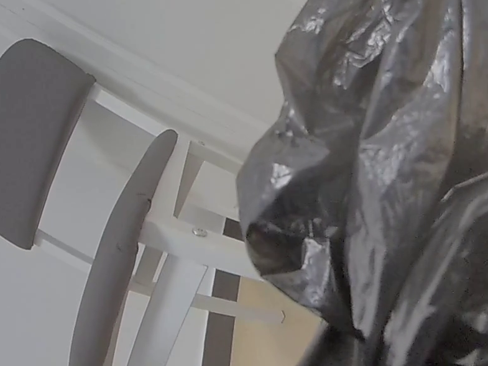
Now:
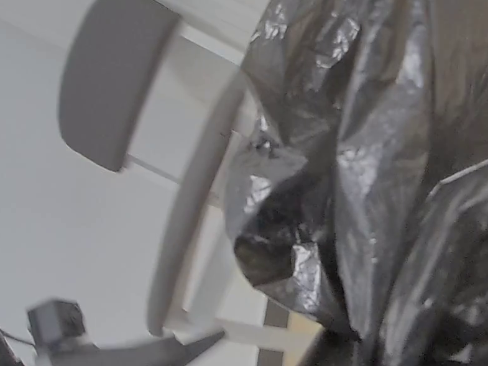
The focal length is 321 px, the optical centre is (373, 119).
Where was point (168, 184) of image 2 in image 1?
[78, 263]
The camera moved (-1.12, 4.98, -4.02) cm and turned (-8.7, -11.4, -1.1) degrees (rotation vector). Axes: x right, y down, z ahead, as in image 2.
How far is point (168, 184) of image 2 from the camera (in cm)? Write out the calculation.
Same point in image 1: (78, 263)
Lens distortion: too large to triangulate
Depth by eye: about 65.8 cm
